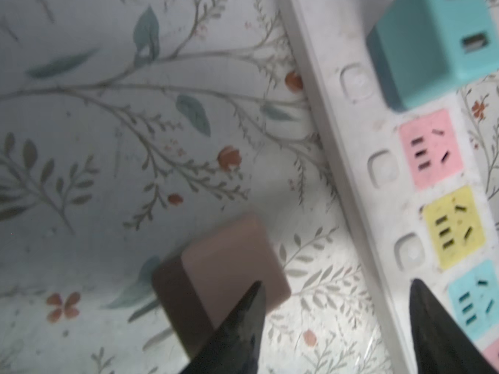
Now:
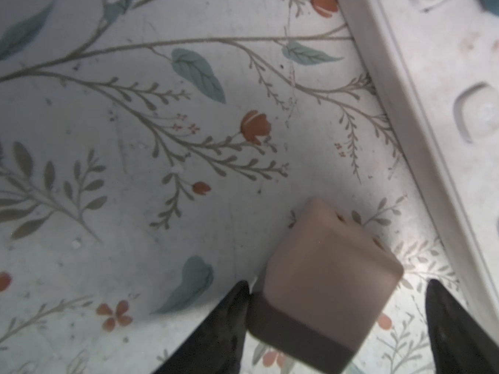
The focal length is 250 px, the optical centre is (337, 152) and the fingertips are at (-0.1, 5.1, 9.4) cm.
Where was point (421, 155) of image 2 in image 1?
[347, 194]
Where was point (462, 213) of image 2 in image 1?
[370, 236]
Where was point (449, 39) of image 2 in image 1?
[367, 120]
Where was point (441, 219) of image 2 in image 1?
[360, 247]
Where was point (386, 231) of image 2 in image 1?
[319, 254]
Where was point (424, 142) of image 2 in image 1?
[348, 182]
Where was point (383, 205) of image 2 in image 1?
[320, 232]
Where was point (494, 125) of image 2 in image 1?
[392, 177]
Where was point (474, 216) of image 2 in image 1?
[378, 239]
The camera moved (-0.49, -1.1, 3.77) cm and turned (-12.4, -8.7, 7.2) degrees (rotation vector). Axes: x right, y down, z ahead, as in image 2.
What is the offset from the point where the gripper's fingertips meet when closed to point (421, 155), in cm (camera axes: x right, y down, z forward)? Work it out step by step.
In image 1: (347, 194)
Lens distortion: small
Without the rotation = (347, 194) rotated by (12.4, 8.7, -7.2) degrees = (387, 136)
Disparity in x = 387 - 421 = -34 px
Pixels from centre = 387 - 337 = 50 px
Depth = (focal length * move right - pixels from centre * move ahead) / disparity = (250 * (-0.49) - 50 * 3.77) / (-34) = (-122.5 - 188.5) / (-34) = -311 / (-34) = 9.1 cm
Right of the camera = (x - centre x) * depth / focal length = (421 - 337) * 9.1 / 250 = 3.1 cm
Down from the camera = (y - centre y) * depth / focal length = (155 - 152) * 9.1 / 250 = 0.1 cm
Offset = (right, down, depth) - fingertips = (3.1, 0.1, 9.1) - (-0.1, 5.1, 9.4) = (3.2, -5.0, -0.3) cm
Between the fingers? no
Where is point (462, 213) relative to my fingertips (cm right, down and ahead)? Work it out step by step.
In image 1: (370, 236)
Lens distortion: small
Without the rotation = (370, 236) rotated by (12.4, 8.7, -7.2) degrees = (414, 174)
Disparity in x = 414 - 462 = -48 px
Pixels from centre = 414 - 337 = 77 px
Depth = (focal length * move right - pixels from centre * move ahead) / disparity = (250 * (-0.49) - 77 * 3.77) / (-48) = (-122.5 - 290.29) / (-48) = -412.79 / (-48) = 8.6 cm
Right of the camera = (x - centre x) * depth / focal length = (462 - 337) * 8.6 / 250 = 4.3 cm
Down from the camera = (y - centre y) * depth / focal length = (213 - 152) * 8.6 / 250 = 2.1 cm
Offset = (right, down, depth) - fingertips = (4.3, 2.1, 8.6) - (-0.1, 5.1, 9.4) = (4.4, -3.0, -0.8) cm
Between the fingers? no
